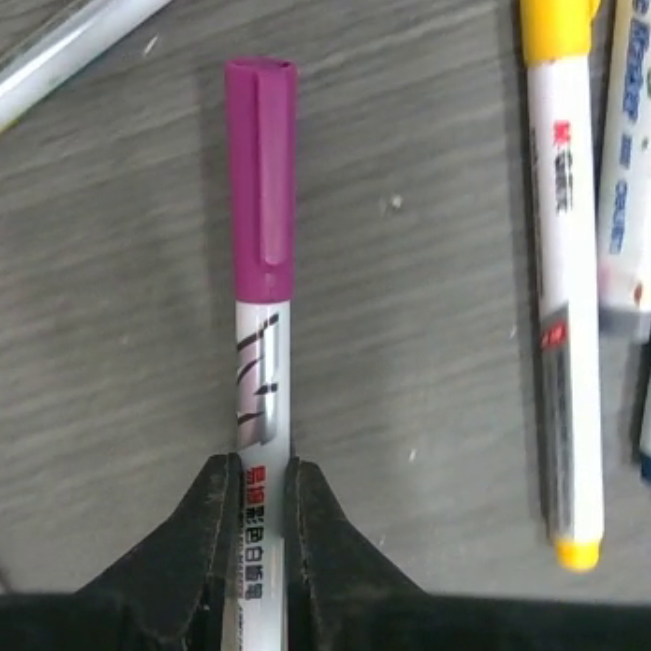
need width of the purple pen cap at (259,85) Answer: Around 0.4 inches.
Let me know the depth of the purple pen cap at (259,85). Answer: Around 4.7 inches.
Give me a length estimate for the purple pen cap at (259,85). Answer: Around 1.6 inches.
